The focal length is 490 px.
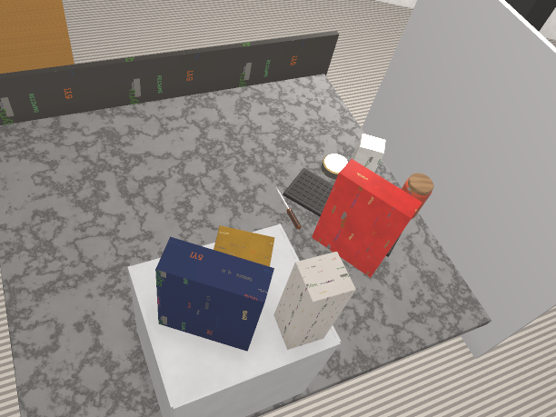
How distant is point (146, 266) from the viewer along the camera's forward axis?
93.0cm

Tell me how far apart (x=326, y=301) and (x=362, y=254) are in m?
0.613

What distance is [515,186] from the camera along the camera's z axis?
5.218ft

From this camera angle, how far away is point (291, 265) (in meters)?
0.987

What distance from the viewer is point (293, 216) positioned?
1.438 m

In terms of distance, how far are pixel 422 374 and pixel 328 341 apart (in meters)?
1.141

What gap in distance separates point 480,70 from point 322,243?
2.557ft

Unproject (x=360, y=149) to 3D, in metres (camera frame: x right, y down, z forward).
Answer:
(0.249, -0.179, 1.508)

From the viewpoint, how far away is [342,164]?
5.138ft

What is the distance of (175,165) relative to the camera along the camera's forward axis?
4.898ft

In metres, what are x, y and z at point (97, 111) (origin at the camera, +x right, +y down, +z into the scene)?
(-0.579, -0.312, 1.567)

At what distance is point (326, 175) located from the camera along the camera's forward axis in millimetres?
1566

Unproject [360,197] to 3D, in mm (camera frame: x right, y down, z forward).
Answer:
(199, -26, 1203)

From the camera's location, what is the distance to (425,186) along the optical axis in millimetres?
1428

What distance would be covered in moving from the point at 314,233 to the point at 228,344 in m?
0.594

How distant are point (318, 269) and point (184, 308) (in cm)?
22.5

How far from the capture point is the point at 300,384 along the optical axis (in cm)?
107.0

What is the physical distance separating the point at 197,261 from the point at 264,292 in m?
0.110
